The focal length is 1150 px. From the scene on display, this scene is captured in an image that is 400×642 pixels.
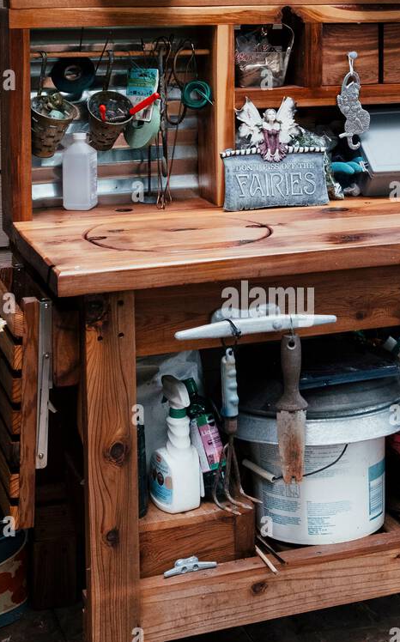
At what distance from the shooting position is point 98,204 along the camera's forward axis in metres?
2.83

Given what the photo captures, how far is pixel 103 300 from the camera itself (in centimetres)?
223

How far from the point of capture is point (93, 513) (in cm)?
231

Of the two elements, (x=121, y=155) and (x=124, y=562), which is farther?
(x=121, y=155)

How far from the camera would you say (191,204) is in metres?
2.84

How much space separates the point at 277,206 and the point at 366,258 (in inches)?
19.1

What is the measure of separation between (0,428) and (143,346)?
0.46 m

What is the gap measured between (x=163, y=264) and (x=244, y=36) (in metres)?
0.90

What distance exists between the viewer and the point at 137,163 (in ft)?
9.44

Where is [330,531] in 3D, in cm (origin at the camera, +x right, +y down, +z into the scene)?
(30, 49, 262)

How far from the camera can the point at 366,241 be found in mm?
2376

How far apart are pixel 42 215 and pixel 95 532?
2.64 ft

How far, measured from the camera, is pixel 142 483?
2529 mm

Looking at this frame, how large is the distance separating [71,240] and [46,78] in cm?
52

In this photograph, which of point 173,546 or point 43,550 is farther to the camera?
point 43,550

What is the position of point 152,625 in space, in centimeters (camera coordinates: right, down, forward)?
(-10, 64, 242)

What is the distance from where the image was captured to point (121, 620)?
2.37 meters

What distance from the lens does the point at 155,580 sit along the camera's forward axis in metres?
2.45

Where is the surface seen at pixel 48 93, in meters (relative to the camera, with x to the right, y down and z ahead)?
(-0.35, -0.53, 2.71)

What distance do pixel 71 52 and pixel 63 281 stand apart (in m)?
0.79
